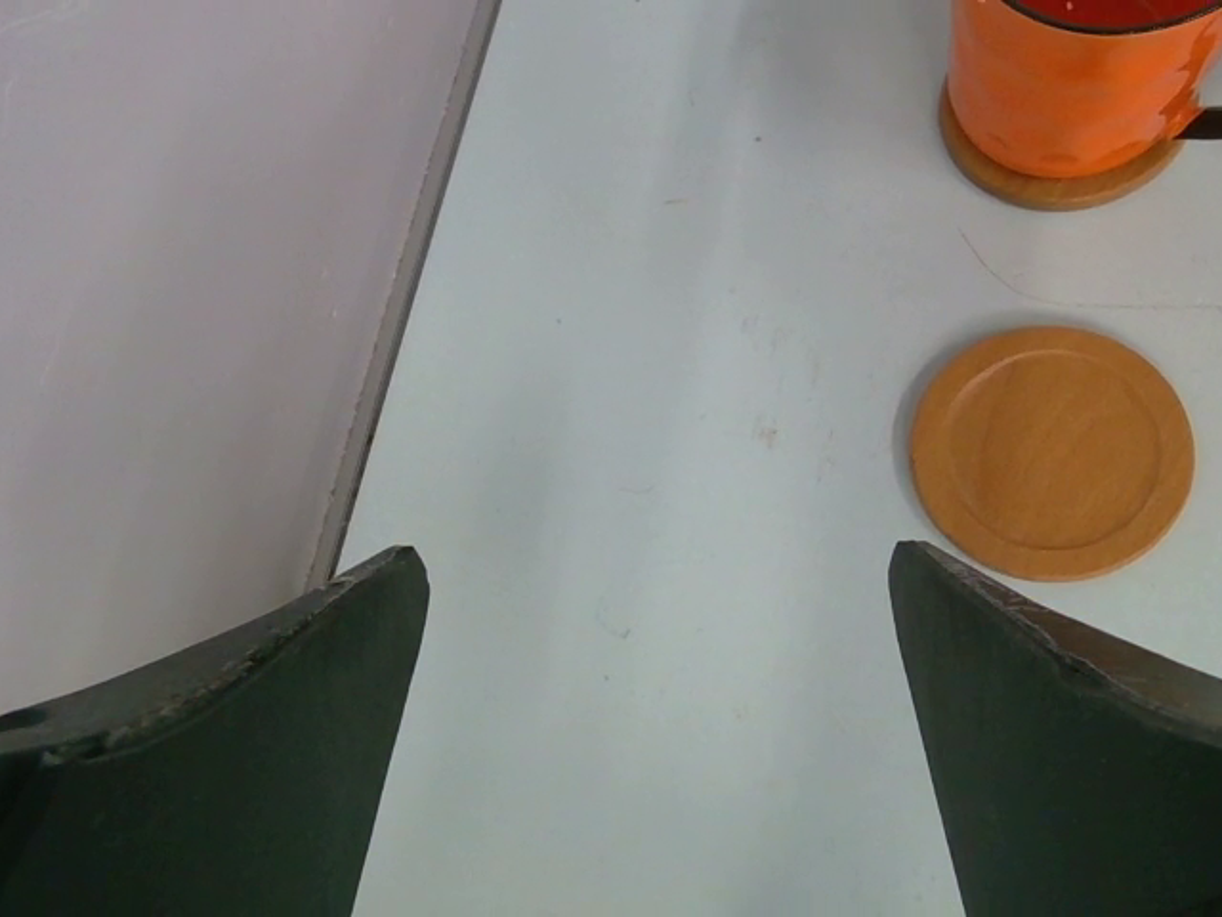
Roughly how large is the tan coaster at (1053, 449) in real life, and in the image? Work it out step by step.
True size ≈ 8.8 cm
Edge pixels: (1053, 327), (1053, 579)
Size in the image = 579 - 327 = 252 px
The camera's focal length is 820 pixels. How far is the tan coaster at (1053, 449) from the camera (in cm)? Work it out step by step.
Depth = focal length · true size / size in the image = 820 · 8.8 / 252 = 28.6 cm
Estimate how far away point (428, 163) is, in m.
0.40
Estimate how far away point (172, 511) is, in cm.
31.9
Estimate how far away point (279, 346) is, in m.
0.35
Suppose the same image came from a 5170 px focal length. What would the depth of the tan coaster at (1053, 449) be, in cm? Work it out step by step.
Depth = focal length · true size / size in the image = 5170 · 8.8 / 252 = 180.5 cm
